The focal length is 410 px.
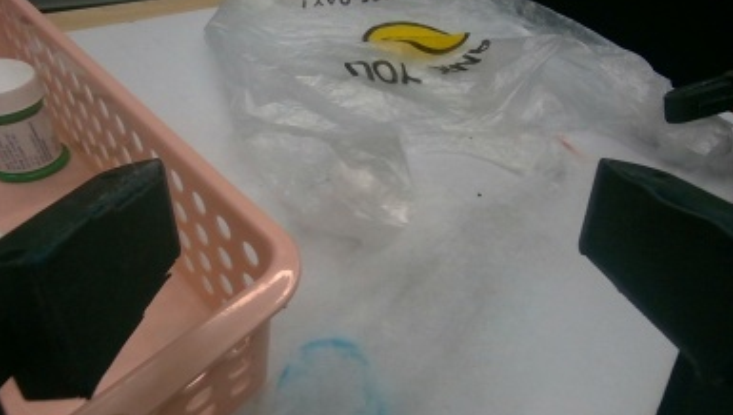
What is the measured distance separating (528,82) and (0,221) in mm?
430

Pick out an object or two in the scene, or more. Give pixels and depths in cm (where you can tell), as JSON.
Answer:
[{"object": "bag", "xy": [410, 115], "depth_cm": 33.6}, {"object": "green band", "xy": [6, 118]}]

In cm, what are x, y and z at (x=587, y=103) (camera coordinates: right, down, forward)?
(21.7, -10.2, 40.7)

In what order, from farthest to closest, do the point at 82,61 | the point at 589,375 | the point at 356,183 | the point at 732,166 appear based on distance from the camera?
the point at 732,166
the point at 356,183
the point at 589,375
the point at 82,61

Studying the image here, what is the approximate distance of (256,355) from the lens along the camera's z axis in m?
0.145

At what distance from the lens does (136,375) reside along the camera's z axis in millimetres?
88

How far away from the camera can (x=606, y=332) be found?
0.715ft

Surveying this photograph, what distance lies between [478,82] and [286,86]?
0.613ft

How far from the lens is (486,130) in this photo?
1.117 feet

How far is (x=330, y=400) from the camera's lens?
0.173m

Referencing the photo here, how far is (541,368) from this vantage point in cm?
19.8

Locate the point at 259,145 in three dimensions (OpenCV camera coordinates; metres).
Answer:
(-0.073, -0.042, 0.281)

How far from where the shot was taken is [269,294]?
10.8cm

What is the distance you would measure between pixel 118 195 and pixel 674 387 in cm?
24.7

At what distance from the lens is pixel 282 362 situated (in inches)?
7.10

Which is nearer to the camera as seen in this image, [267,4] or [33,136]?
[33,136]

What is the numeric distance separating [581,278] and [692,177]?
18.8 cm

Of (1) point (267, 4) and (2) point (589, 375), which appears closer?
(2) point (589, 375)
